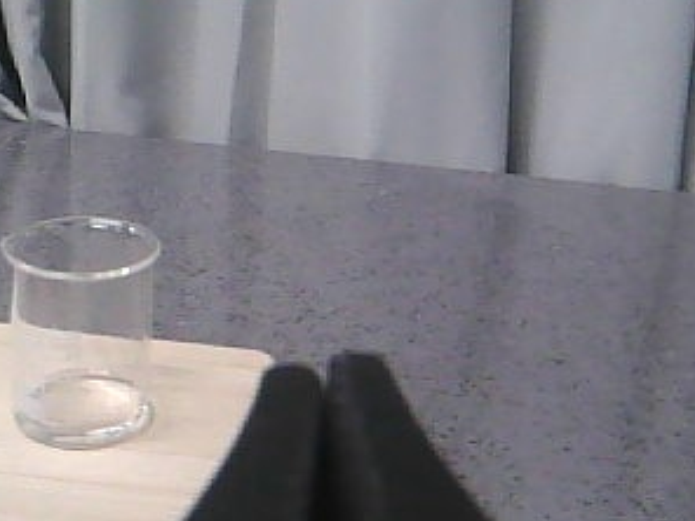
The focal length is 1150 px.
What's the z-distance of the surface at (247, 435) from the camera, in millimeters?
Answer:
~98 mm
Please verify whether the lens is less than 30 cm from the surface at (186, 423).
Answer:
No
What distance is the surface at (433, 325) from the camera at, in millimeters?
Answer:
~526 mm
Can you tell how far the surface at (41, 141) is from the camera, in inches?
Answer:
~28.8 in
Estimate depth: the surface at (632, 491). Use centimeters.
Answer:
~41.3 cm
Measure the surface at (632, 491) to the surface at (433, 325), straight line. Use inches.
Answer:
~5.4 in
